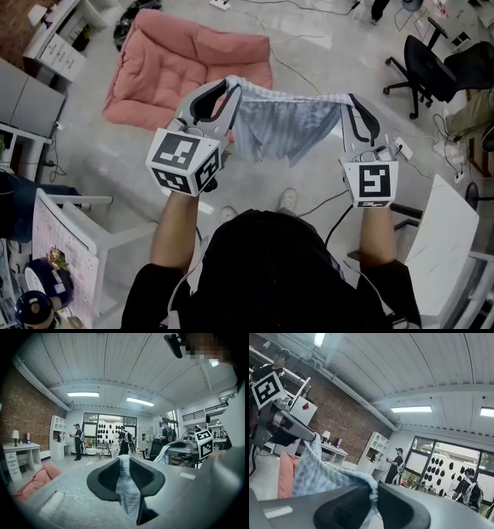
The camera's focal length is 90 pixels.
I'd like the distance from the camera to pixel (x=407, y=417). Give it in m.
~3.50 m
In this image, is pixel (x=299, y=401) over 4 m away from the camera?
no
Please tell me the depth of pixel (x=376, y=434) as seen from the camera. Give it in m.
~3.75 m
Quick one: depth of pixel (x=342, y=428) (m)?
~3.19 m
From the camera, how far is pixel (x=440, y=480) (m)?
~2.38 m
